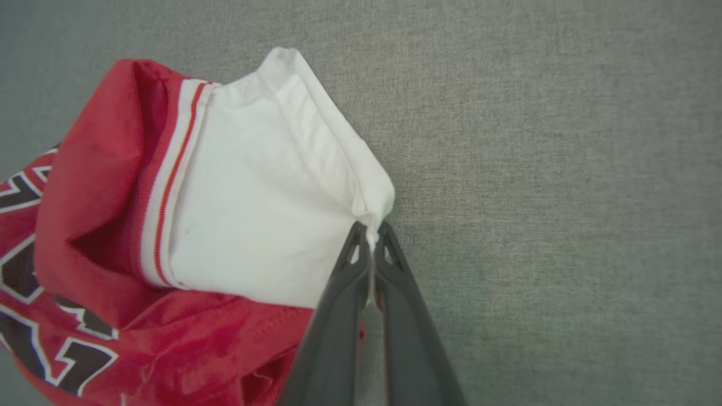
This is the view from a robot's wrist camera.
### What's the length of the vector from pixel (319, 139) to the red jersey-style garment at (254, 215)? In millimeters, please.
43mm.

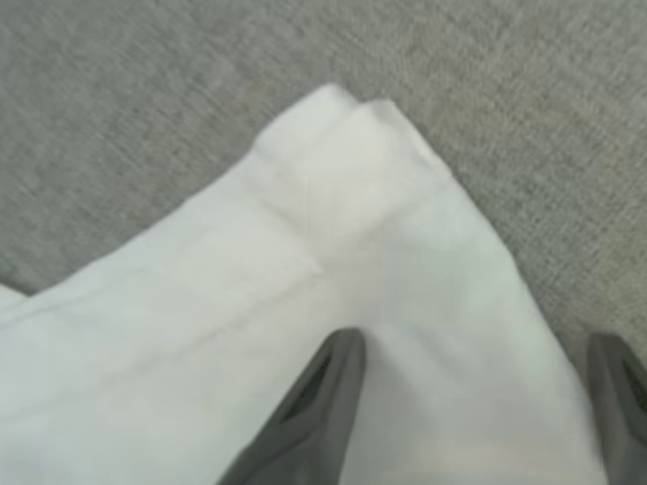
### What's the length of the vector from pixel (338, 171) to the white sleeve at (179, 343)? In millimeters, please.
44mm.

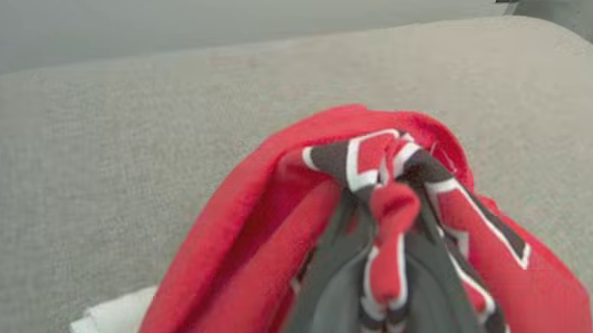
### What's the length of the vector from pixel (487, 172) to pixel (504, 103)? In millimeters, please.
99mm.

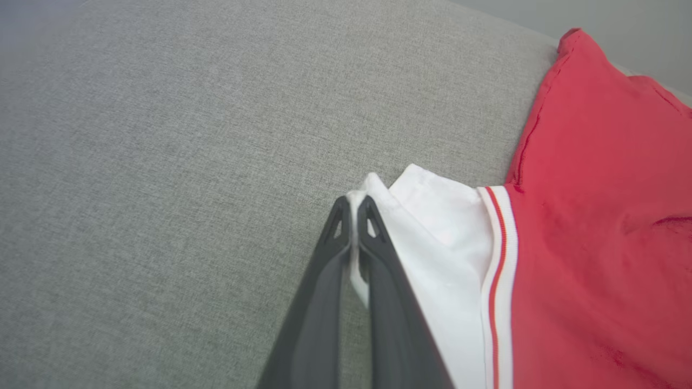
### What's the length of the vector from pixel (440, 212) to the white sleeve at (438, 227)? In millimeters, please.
10mm.

